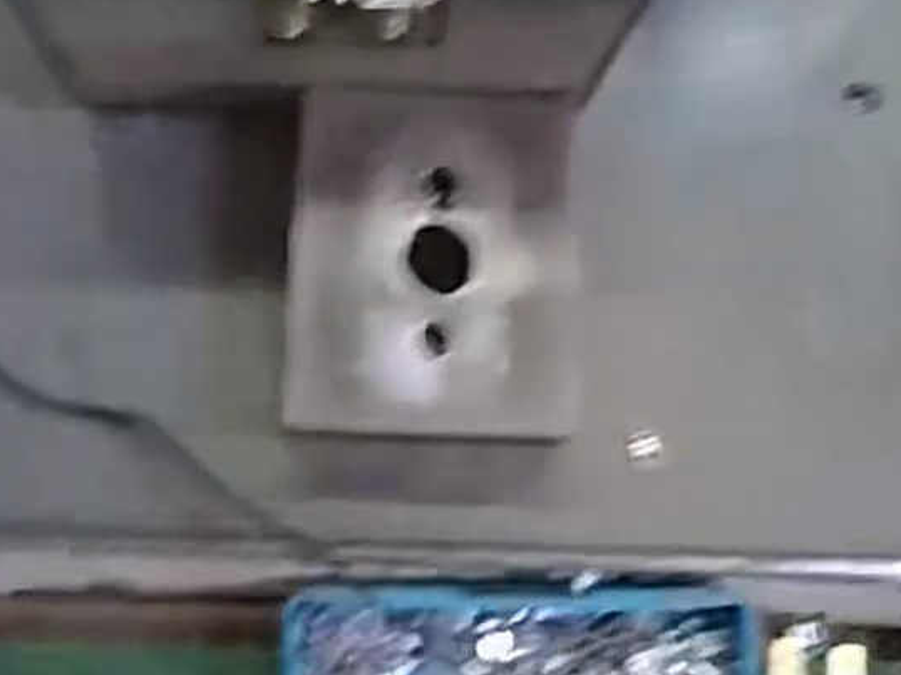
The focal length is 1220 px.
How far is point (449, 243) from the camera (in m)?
0.281
